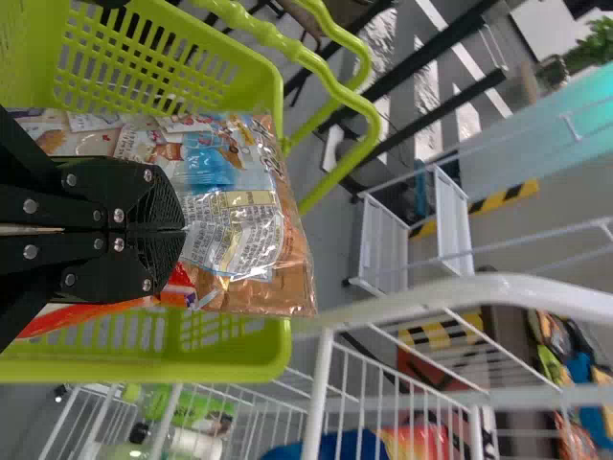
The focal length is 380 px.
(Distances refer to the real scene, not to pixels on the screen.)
the spot at pixel 381,69 → the spot at pixel 329,64 length ... 0.72 meters
the spot at pixel 283,130 distance from viewpoint ... 1.90 meters
depth of the spot at pixel 381,69 ... 2.95 meters
Distance (the spot at pixel 398,17, the spot at pixel 397,159) ... 1.94 meters
viewer distance to the spot at pixel 584,409 ... 1.10 meters
far object the spot at pixel 467,194 vs the spot at pixel 397,159 ... the spot at pixel 397,159
